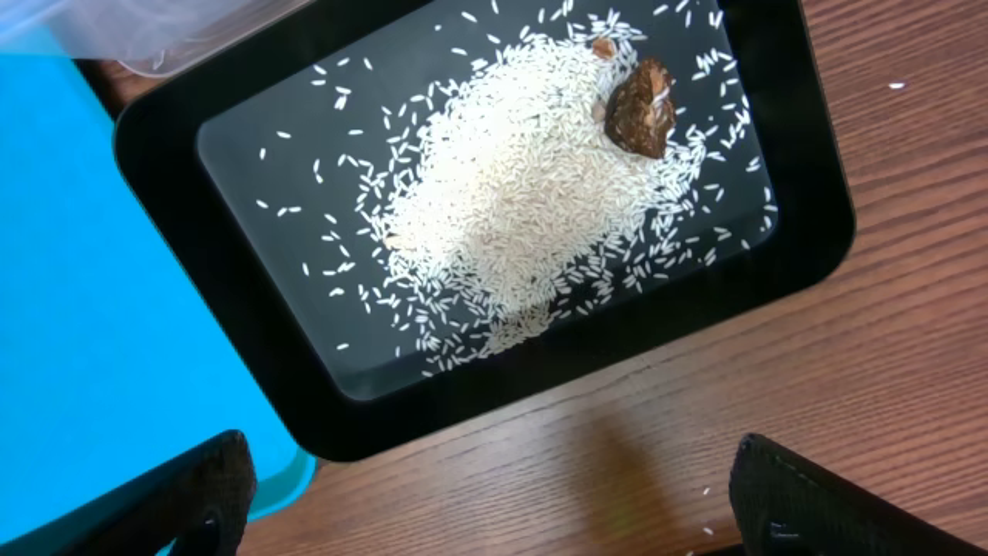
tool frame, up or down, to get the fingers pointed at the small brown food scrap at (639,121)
up

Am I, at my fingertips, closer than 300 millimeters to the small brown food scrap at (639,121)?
yep

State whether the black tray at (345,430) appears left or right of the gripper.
left

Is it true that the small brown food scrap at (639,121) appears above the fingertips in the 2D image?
yep

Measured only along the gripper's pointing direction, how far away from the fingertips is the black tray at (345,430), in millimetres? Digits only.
134

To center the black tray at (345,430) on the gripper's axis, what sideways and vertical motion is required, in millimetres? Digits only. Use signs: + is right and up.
[-77, -112]

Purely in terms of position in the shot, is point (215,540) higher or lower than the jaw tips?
lower

